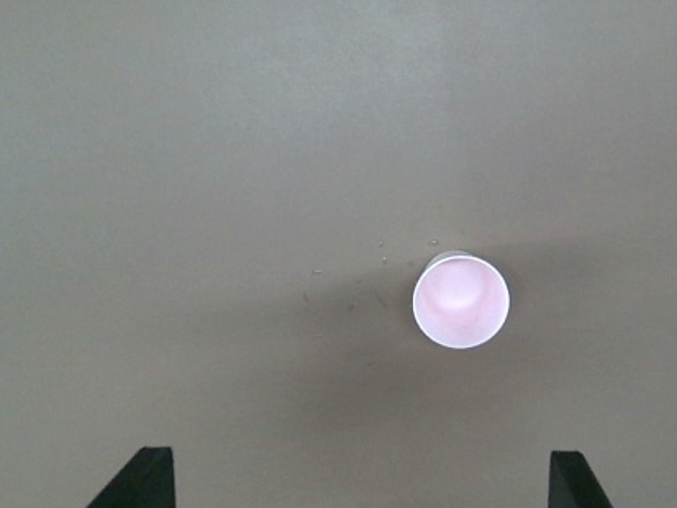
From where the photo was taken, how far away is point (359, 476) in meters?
0.625

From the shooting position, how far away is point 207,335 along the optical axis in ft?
2.010

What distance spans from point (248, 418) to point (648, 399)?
38.3 centimetres

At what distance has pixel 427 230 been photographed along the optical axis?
57.7cm

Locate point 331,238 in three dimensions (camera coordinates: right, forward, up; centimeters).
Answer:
(-0.5, 58.6, 1.5)

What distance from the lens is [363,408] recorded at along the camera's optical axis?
0.613 metres

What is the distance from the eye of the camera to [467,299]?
0.580 m

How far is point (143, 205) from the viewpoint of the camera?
595 mm

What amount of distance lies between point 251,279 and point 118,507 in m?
0.472

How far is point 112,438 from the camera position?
0.640 metres

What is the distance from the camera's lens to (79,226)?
0.604 m

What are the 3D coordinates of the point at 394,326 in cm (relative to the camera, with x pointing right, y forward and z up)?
(5.3, 59.6, -6.8)

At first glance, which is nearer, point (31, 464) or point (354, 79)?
point (354, 79)

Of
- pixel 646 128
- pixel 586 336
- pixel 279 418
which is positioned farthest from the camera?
pixel 279 418

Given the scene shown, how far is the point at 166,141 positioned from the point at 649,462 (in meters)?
0.549

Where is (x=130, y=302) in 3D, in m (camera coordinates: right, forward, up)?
(-0.191, 0.613, -0.044)

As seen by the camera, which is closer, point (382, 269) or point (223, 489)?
point (382, 269)

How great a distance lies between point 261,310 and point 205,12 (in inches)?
10.67

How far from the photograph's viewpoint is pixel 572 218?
0.562 m

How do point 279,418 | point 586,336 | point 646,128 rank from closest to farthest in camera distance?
1. point 646,128
2. point 586,336
3. point 279,418

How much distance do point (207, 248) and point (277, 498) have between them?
0.834ft

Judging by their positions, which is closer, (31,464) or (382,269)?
(382,269)

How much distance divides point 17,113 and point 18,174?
5.4 centimetres
